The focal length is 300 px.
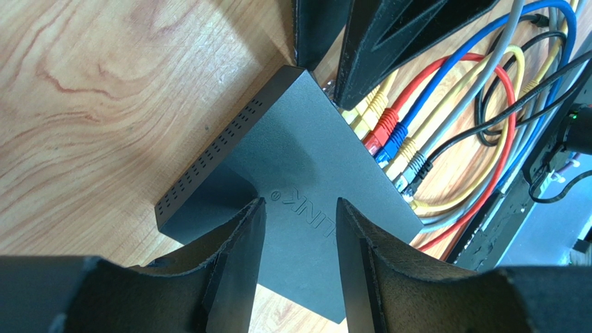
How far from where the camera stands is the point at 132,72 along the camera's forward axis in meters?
0.130

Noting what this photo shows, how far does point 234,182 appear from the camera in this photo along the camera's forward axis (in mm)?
142

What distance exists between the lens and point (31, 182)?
0.402 ft

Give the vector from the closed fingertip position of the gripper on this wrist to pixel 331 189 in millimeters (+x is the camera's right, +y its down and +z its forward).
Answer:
(19, -7, 22)

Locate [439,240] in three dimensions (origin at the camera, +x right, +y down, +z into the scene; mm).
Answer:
(146, 75, 315)

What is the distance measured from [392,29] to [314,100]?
0.046m

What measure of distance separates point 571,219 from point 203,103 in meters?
0.803

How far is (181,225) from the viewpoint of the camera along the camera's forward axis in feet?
0.449

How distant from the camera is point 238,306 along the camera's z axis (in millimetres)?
91

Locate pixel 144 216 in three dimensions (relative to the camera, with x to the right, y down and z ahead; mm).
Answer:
(-80, 24, 151)

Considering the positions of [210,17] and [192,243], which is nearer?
[192,243]

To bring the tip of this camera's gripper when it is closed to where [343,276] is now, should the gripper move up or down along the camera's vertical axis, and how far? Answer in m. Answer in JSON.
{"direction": "down", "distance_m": 0.025}

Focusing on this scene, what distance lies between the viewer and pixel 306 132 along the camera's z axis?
151 millimetres

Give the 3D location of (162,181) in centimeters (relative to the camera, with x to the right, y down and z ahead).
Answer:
(-7.0, 0.6, 15.1)

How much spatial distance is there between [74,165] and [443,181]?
0.299 meters

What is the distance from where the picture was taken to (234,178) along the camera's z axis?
0.141 meters

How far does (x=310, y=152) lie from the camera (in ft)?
0.513

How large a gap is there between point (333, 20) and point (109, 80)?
0.109 m

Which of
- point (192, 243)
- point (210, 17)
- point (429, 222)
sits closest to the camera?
point (192, 243)

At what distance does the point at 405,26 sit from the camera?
4.72 inches

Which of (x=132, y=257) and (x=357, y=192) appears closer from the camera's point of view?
(x=132, y=257)

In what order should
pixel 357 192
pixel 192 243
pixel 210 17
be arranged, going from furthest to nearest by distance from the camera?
pixel 357 192, pixel 210 17, pixel 192 243

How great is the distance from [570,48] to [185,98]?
38.6 centimetres

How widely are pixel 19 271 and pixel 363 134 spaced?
6.70 inches

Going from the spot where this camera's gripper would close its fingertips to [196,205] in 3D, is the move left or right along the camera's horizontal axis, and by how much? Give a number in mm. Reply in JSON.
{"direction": "left", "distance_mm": 46}

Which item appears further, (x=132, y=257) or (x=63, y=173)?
(x=132, y=257)

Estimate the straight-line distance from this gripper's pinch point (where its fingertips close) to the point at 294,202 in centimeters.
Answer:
1.3
